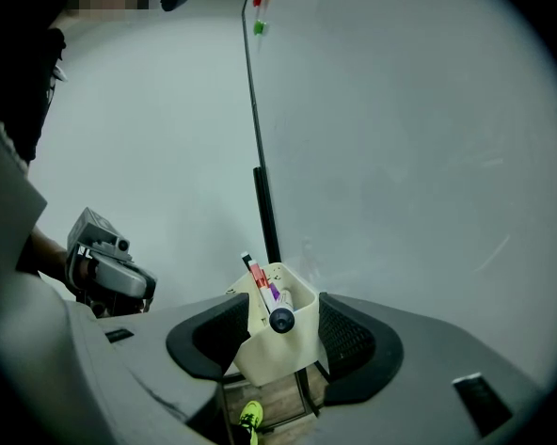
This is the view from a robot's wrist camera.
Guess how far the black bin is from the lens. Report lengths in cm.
I'd need a view that shows the black bin, and this one doesn't.
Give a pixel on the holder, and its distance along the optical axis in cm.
(275, 345), 12.0 centimeters
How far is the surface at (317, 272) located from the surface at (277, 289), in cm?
The surface at (317, 272) and the surface at (277, 289) are 12.1 centimeters apart.
